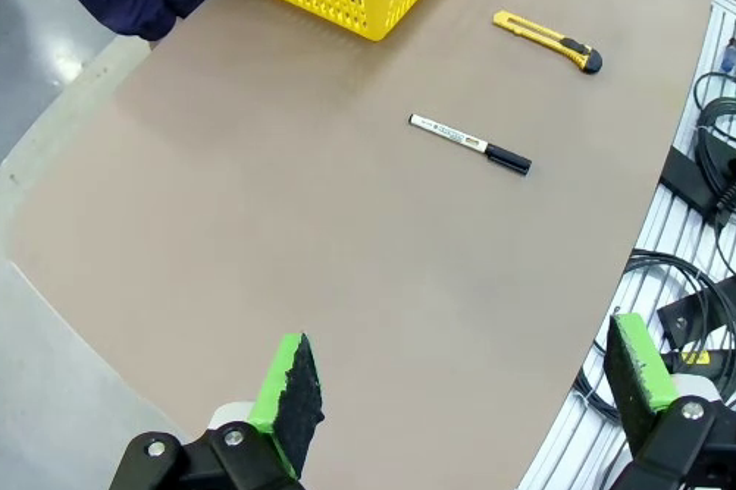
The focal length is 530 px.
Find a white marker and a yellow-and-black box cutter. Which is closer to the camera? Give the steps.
White marker: pixel (470, 143), depth ~ 55.4 cm
Yellow-and-black box cutter: pixel (548, 41), depth ~ 62.5 cm
Depths: 55.4 < 62.5
Answer: white marker
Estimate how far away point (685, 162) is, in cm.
72.7
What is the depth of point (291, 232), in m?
0.50
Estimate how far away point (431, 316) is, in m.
0.47
